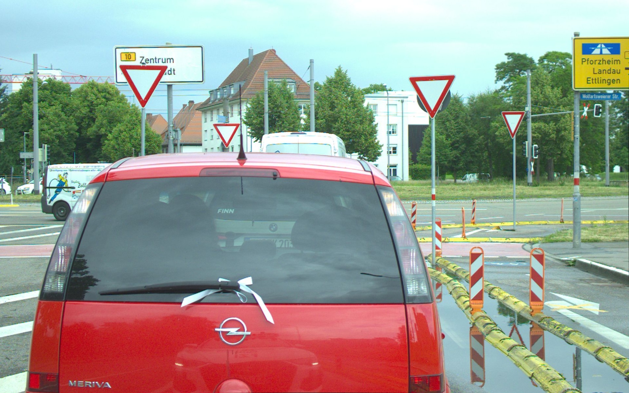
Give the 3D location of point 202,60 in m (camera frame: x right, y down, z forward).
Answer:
(-2.27, -2.72, 23.26)

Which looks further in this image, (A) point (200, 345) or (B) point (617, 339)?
(B) point (617, 339)

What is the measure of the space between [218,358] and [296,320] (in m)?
0.30

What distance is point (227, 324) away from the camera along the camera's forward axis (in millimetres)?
3906

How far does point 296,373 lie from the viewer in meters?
3.90

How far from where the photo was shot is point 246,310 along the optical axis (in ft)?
13.1

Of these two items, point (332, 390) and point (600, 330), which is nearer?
point (332, 390)

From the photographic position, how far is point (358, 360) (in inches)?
156

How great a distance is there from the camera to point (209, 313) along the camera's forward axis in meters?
3.96

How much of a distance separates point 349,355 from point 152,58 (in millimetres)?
19694

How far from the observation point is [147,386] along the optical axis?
3927mm

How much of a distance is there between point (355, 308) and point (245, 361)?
0.44 metres

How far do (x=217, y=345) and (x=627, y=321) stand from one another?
30.3 feet

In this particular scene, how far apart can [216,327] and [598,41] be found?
20.6 meters

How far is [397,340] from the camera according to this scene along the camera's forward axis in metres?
3.97

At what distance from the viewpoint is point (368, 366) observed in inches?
156

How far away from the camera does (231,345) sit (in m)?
3.82

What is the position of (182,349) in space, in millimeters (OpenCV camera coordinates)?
(-452, 542, 3908)

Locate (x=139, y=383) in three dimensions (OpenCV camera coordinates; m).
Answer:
(-0.60, 0.66, 3.92)

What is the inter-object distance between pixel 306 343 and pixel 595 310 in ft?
32.8
